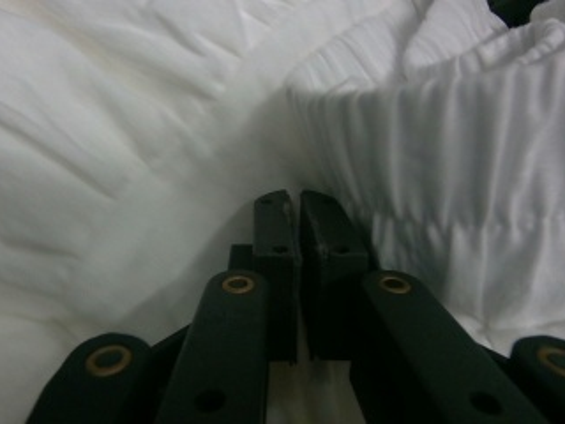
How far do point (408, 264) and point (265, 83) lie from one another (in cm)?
9.4

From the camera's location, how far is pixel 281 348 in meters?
0.087

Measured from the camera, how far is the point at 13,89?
0.384ft

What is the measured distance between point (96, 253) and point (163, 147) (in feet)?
0.142

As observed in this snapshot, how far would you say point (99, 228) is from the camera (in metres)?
0.114

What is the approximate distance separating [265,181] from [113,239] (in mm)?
56

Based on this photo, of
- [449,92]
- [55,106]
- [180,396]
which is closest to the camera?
[180,396]

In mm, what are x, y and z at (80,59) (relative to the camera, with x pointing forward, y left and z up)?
(133, 73, 55)

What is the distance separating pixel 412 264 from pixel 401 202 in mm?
17

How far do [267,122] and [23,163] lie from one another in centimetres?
8.4

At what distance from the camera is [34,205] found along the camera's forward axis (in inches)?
4.22

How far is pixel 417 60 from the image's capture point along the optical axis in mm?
153

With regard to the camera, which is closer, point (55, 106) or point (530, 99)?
point (530, 99)

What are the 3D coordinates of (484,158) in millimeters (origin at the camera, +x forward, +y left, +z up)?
(90, -46, 12)

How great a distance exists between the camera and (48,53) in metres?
0.128

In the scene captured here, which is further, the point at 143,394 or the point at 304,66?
the point at 304,66

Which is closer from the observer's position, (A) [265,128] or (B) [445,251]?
(B) [445,251]

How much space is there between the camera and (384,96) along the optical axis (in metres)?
0.091

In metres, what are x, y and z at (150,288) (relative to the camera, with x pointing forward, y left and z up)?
(0.112, 0.039, -0.023)

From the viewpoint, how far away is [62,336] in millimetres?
100

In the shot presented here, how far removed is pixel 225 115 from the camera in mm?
148

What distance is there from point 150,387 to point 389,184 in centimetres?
6.9

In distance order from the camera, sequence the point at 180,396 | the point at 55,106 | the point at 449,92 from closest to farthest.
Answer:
the point at 180,396
the point at 449,92
the point at 55,106
